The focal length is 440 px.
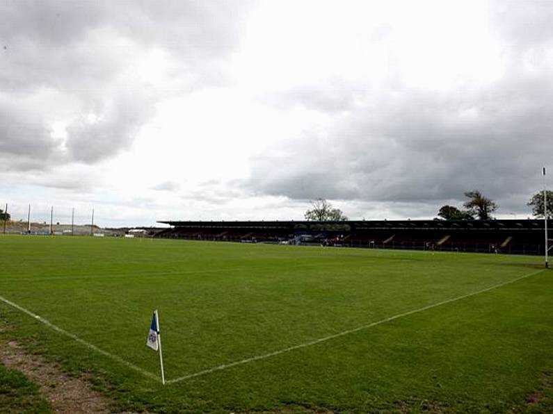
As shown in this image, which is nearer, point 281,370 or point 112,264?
point 281,370

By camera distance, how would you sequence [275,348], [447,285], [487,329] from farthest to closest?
[447,285]
[487,329]
[275,348]

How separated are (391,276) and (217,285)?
1134 centimetres

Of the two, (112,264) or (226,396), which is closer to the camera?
(226,396)

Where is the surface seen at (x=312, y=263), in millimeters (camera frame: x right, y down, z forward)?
(2752, 4314, 33188)

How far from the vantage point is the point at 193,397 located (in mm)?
6156

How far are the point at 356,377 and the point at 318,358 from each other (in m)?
1.11

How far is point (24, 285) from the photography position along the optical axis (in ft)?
52.8

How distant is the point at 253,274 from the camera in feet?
77.1

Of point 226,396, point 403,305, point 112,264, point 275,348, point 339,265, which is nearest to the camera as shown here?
point 226,396

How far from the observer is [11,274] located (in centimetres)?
1919

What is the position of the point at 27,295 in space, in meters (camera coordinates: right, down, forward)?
(-7.92, 2.82, 13.87)

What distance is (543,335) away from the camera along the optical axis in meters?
10.6

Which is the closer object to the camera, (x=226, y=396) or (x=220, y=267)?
(x=226, y=396)

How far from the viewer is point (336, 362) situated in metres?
7.94

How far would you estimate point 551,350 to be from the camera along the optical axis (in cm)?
930

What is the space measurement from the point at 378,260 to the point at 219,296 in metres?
27.4

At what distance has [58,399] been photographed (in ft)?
19.8

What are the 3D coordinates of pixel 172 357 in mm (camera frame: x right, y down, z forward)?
(-1897, 2738, 7930)

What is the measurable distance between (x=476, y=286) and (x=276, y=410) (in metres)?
17.6

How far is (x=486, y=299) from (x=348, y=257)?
28399 mm

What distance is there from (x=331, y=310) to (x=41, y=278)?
1242cm

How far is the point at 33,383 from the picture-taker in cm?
653
